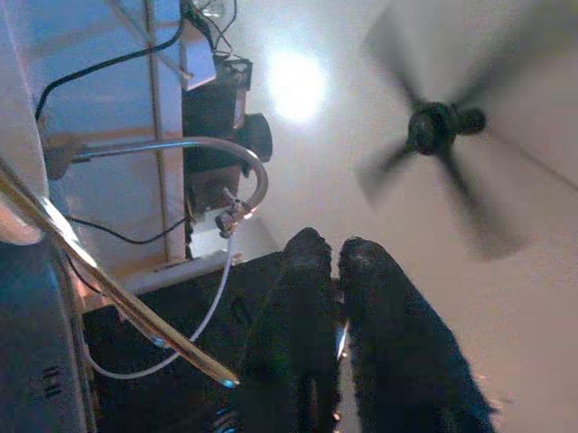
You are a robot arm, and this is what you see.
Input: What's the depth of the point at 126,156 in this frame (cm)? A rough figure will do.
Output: 61 centimeters.
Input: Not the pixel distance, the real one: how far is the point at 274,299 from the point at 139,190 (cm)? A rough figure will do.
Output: 67 centimeters.
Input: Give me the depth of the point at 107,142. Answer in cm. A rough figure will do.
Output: 56 centimeters.
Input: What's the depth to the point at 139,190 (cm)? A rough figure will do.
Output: 67 centimeters.
